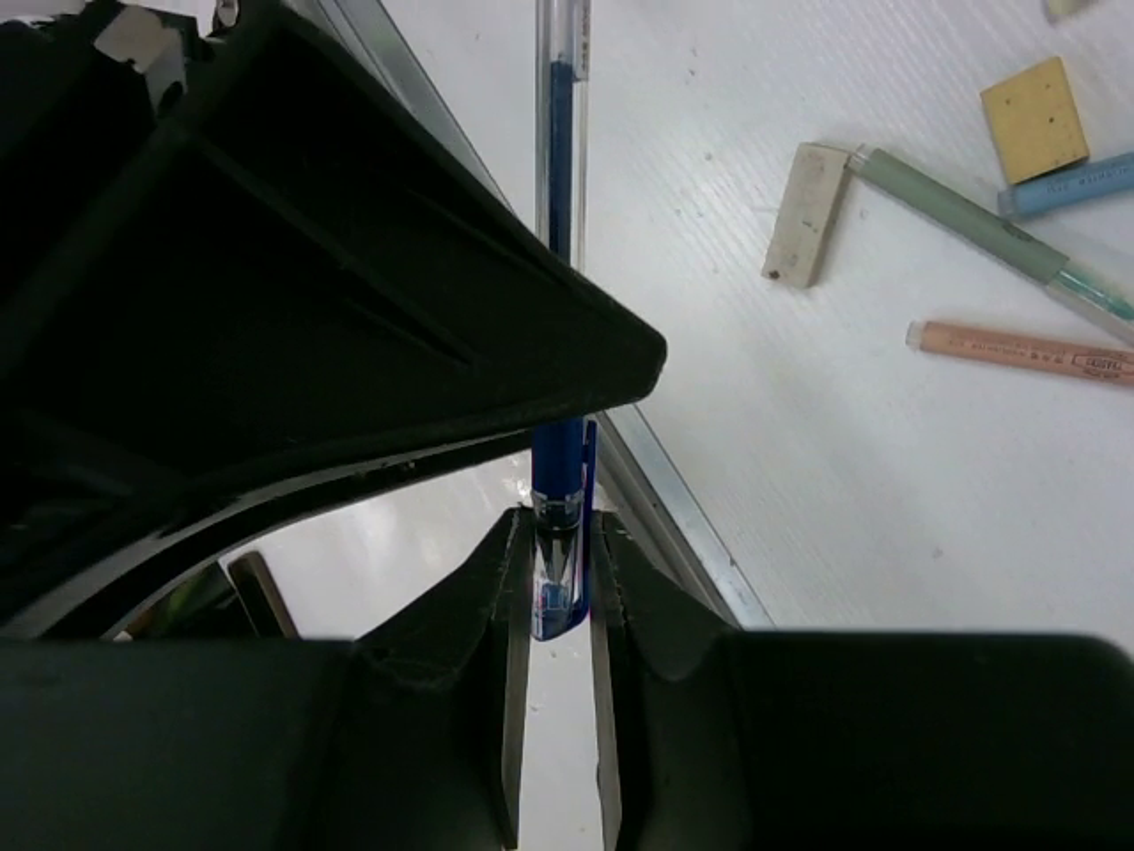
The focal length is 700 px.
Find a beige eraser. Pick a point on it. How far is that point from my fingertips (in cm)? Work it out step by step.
Where the fingertips would meet: at (560, 520), depth ≈ 14.9 cm
Beige eraser: at (807, 213), depth ≈ 27.5 cm
Ahead = object depth - fingertip depth = 27.5 - 14.9 = 12.6 cm
Right of the fingertips ≈ 9.7 cm
Down from the fingertips ≈ -10.3 cm
Distance = √(ahead² + right² + down²) = √(12.6² + 9.7² + (-10.3)²) = 18.9 cm
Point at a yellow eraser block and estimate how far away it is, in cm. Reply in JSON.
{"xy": [1035, 117], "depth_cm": 22.0}
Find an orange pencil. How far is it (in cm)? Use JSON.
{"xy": [1035, 351], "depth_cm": 24.2}
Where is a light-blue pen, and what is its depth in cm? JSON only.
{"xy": [1085, 179], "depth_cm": 21.9}
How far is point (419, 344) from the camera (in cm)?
10.4
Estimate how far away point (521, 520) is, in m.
0.13
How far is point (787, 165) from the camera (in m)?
0.28
